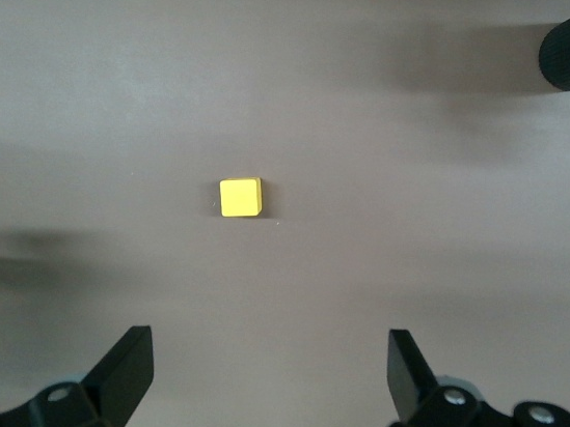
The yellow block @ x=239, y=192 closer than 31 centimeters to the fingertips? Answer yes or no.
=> No.
